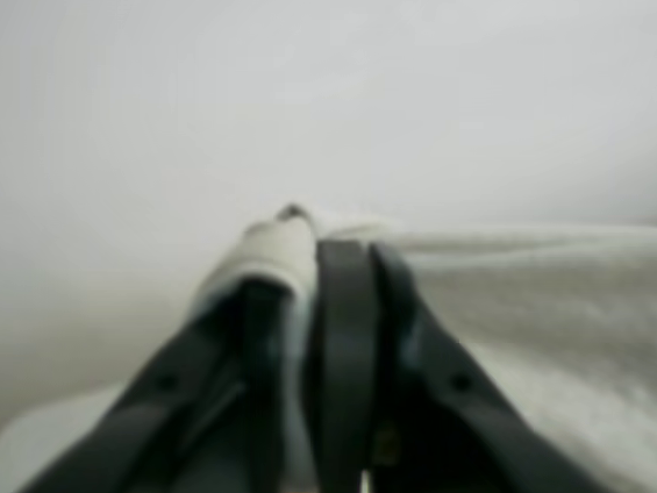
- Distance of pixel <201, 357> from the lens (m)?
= 0.091
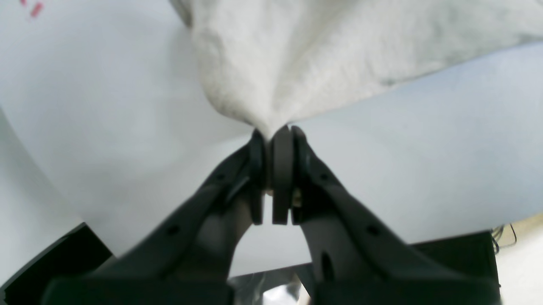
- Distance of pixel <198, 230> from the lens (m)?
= 0.062
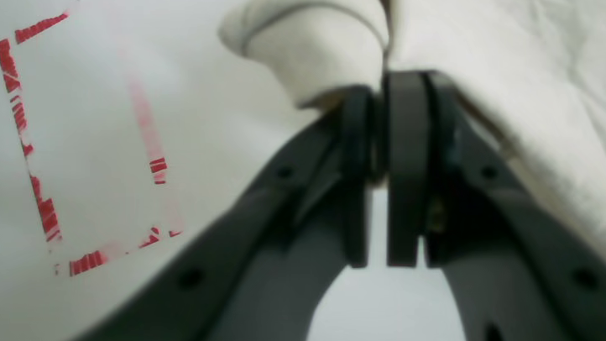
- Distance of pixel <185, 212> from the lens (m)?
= 0.275
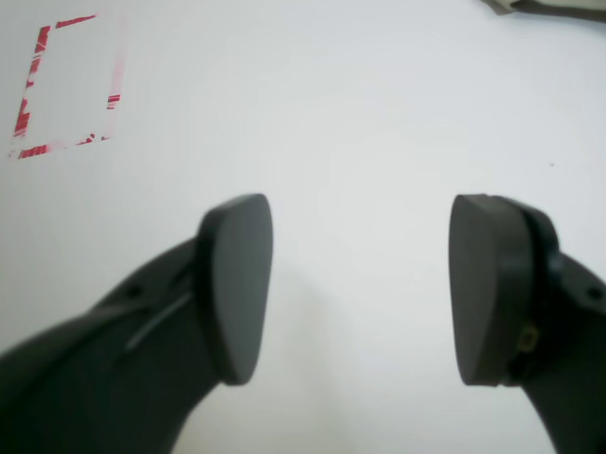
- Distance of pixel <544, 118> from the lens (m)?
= 0.249
